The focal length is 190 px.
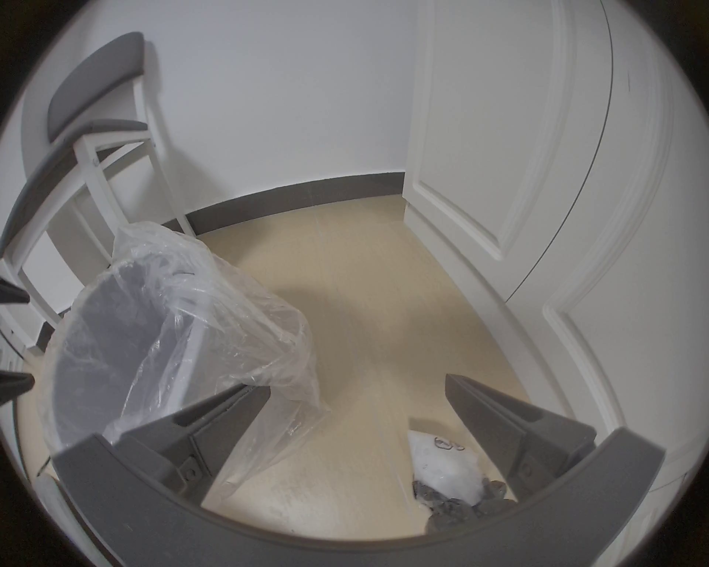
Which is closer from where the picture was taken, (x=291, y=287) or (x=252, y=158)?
(x=291, y=287)

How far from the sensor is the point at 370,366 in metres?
0.301

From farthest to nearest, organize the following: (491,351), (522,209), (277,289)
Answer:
(277,289) > (491,351) > (522,209)

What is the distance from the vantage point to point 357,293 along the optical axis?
402 mm

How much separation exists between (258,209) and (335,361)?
1.947ft

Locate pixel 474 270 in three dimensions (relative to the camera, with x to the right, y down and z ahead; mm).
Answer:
(233, -27, 334)

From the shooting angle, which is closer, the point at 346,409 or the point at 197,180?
the point at 346,409

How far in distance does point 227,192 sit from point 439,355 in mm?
762

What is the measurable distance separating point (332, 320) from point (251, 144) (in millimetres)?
573

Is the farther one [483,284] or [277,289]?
[277,289]

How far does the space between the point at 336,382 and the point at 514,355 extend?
1.029 ft

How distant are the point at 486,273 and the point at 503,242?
2.59 inches

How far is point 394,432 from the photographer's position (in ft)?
0.756

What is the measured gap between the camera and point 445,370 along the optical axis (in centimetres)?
28.8

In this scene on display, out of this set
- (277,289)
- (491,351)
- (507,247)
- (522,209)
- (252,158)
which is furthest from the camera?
(252,158)

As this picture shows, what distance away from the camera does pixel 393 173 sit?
2.179 ft

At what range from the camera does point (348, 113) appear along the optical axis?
1.551 ft

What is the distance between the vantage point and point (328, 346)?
12.80 inches

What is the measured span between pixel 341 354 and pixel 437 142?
1.479 feet

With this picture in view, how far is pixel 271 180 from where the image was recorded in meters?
0.563

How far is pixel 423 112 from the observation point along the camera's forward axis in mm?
312

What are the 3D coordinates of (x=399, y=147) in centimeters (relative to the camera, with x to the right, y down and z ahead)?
(16.5, -49.7, 59.6)

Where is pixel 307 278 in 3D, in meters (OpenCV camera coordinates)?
(-0.108, -0.013, 0.434)
